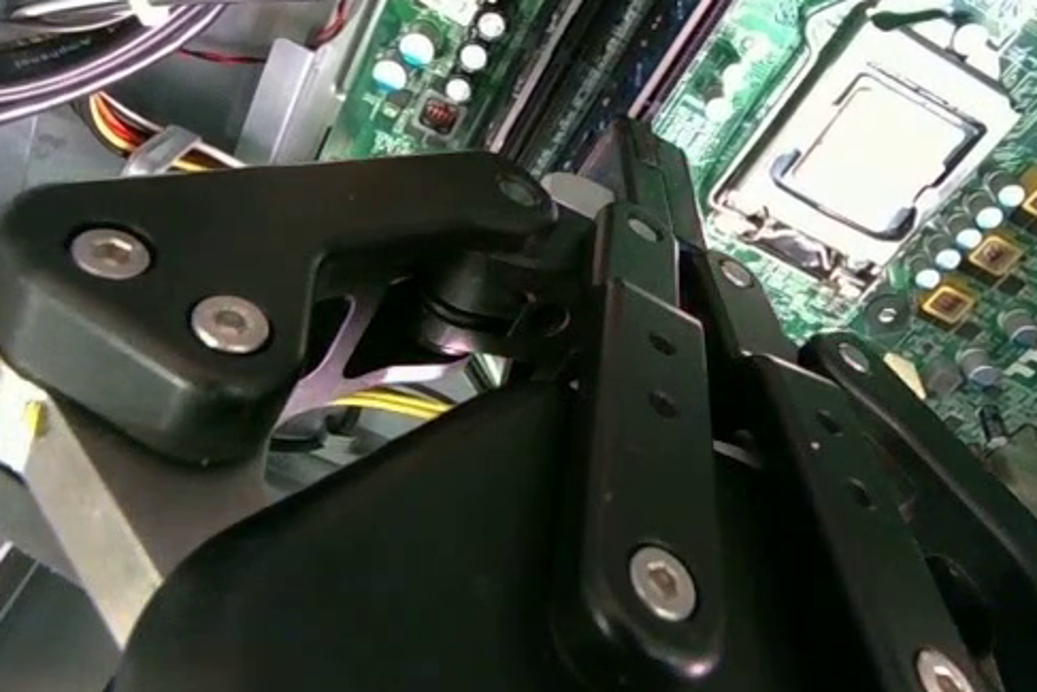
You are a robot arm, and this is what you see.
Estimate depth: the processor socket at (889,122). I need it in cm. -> 19.8 cm
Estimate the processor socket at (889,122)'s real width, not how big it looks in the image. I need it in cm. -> 6.6 cm
